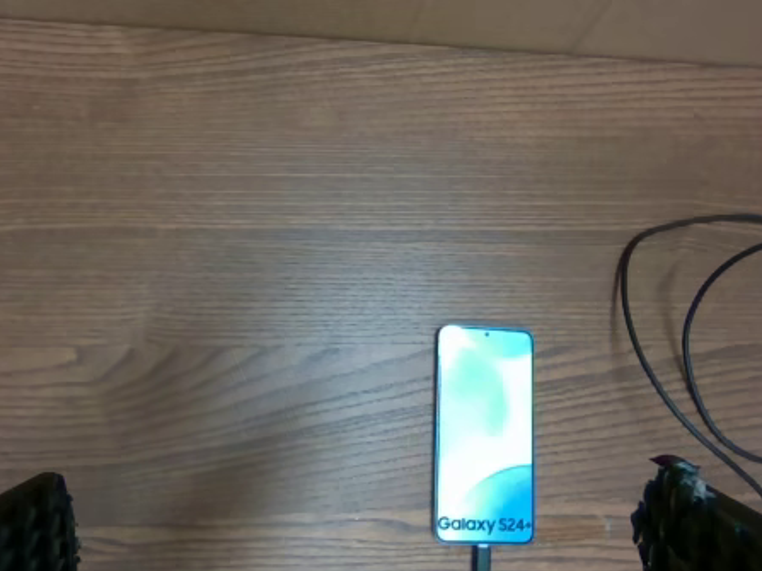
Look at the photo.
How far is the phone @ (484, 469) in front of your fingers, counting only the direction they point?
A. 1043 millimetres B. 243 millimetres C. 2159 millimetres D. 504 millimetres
B

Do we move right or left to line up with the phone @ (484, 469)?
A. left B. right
B

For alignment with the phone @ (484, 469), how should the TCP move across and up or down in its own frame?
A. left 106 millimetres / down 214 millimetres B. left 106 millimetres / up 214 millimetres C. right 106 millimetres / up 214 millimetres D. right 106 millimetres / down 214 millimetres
D

